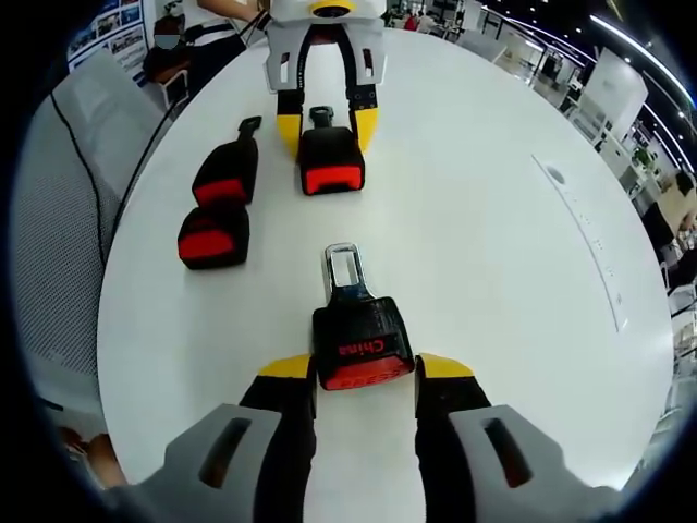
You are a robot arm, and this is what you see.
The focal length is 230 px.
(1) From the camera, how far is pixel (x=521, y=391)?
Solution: approximately 12.0 centimeters
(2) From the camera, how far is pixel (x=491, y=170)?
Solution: approximately 23.3 centimeters
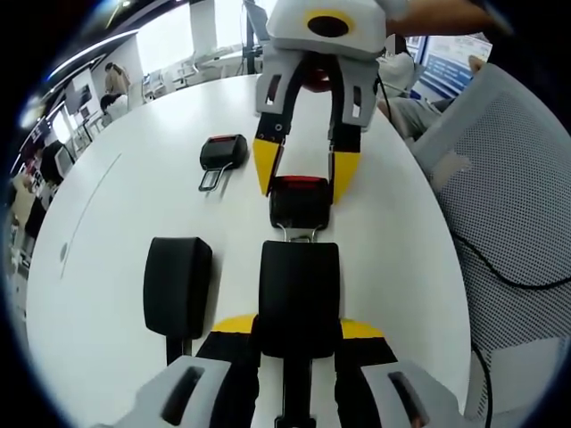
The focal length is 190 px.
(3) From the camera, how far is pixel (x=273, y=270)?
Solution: approximately 10.9 centimeters
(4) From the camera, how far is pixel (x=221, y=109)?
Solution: approximately 30.1 centimeters
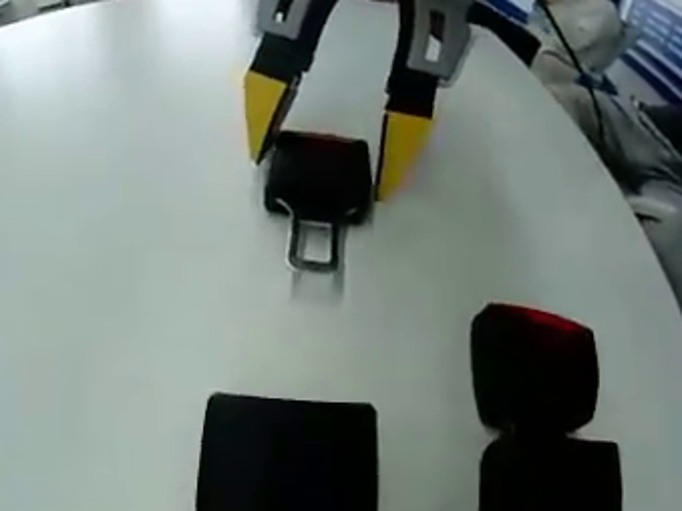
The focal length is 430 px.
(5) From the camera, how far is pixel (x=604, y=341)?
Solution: approximately 19.6 centimeters
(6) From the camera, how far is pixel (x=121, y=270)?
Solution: approximately 16.7 centimeters
